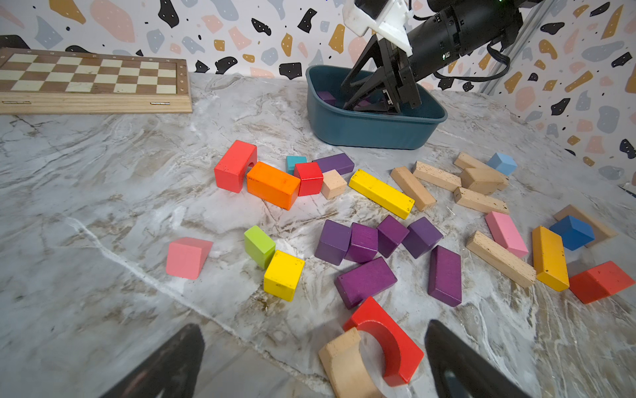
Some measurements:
### Viewing the camera frame through a mirror by mistake, on which side of the gripper would the yellow bar at pixel (x=376, y=189) seem to be, left or right?
left

### To separate the purple bar at pixel (x=372, y=278) from the gripper, is it good advice to move the purple bar at pixel (x=372, y=278) toward the camera image's left?
no

